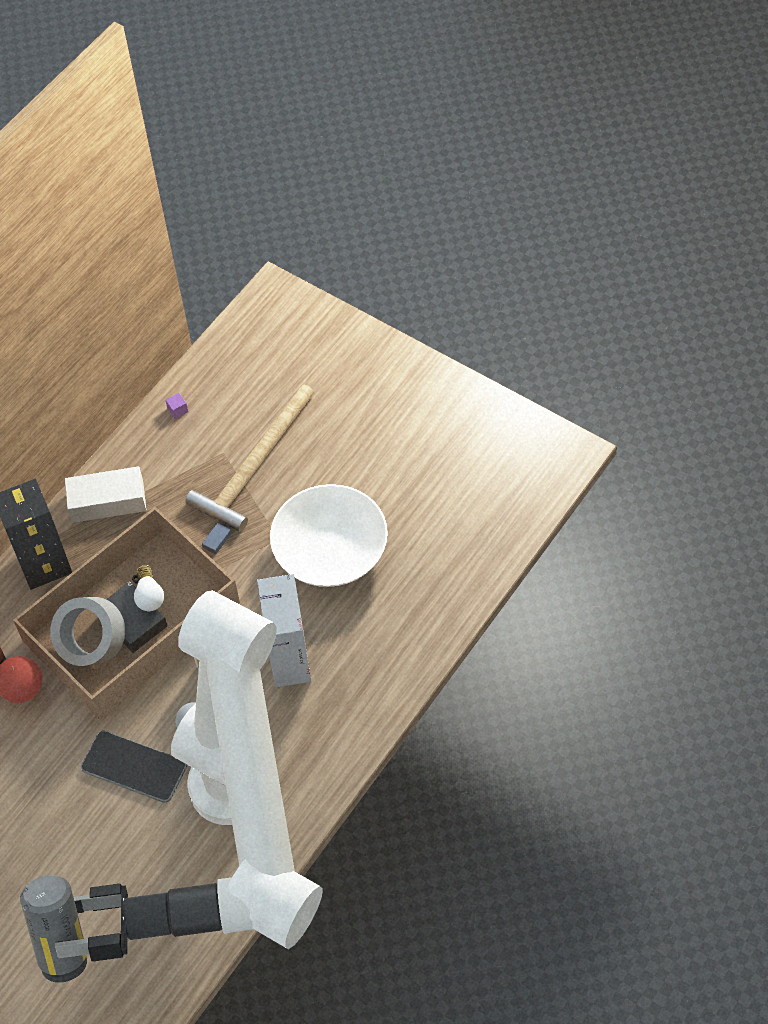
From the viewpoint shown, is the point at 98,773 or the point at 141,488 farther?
the point at 141,488

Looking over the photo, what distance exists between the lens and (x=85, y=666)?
2999 mm

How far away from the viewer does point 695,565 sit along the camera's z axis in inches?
148.40

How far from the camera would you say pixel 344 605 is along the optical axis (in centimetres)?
304.3

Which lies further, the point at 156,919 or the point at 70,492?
the point at 70,492

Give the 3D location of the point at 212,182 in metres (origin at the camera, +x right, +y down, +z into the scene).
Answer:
(-0.404, -0.777, 4.361)

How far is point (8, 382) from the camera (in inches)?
133.16

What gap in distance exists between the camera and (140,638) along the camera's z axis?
117.82 inches

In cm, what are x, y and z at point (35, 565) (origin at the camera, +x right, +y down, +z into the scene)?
(-57.1, 8.8, 302.9)

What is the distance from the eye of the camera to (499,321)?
4.114 m

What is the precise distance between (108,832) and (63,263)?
3.531 ft

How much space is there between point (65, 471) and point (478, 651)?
90.4 cm

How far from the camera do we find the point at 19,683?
115.01 inches

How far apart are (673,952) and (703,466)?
1.055 metres

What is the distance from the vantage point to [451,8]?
15.193 feet

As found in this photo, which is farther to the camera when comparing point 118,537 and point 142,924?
point 118,537

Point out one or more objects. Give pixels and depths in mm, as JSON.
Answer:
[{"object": "hammer", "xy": [249, 467], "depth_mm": 3163}]

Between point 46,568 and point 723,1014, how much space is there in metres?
1.430
